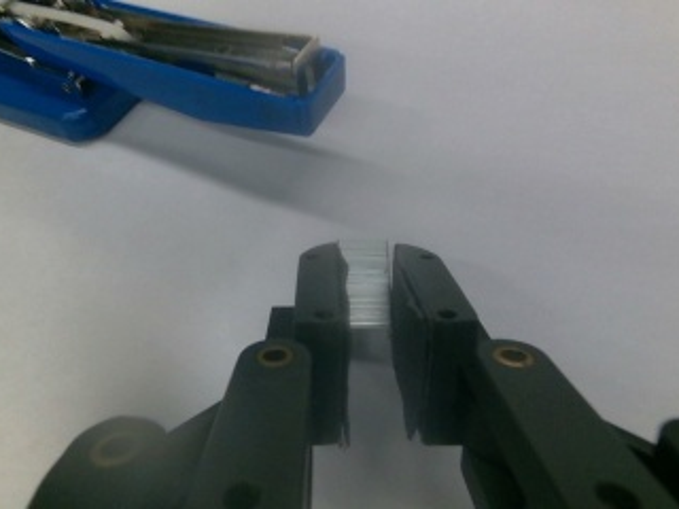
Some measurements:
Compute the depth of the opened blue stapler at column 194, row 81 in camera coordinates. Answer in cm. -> about 12.3 centimetres
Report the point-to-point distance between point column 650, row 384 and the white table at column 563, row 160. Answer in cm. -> about 7.1 centimetres
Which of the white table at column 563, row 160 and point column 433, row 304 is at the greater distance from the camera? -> the white table at column 563, row 160
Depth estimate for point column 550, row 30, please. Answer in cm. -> about 18.3 centimetres
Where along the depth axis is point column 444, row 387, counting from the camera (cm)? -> about 7.3 centimetres
